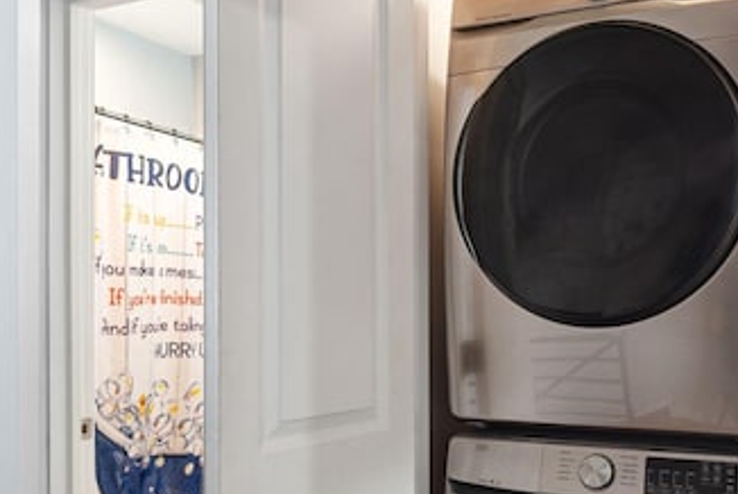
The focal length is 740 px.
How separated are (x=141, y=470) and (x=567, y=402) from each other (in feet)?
7.92

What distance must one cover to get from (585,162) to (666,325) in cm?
36

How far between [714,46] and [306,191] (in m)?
0.77

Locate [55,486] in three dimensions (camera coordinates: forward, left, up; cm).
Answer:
(201, 78, -62)

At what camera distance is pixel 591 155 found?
1402mm

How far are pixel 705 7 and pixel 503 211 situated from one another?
0.53 metres

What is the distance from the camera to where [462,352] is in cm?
150

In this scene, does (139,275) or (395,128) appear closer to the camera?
(395,128)

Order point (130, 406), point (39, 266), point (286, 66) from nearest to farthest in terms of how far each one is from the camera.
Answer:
point (286, 66), point (39, 266), point (130, 406)

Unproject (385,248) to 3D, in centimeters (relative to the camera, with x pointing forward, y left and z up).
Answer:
(143, -4, -1)

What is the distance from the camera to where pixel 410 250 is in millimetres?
1497

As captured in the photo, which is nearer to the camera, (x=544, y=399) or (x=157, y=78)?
(x=544, y=399)

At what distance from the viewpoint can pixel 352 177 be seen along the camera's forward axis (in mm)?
1374

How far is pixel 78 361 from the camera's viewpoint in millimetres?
2085

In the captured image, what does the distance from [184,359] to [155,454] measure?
439mm

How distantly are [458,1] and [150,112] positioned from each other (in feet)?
8.41

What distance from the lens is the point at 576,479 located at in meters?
1.31

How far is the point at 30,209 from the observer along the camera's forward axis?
6.89 ft

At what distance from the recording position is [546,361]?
4.56 ft

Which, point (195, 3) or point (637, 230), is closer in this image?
point (637, 230)

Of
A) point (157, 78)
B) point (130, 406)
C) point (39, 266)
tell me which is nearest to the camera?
point (39, 266)

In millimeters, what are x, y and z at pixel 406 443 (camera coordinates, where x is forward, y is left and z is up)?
(1447, -75, -389)

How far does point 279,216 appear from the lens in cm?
122
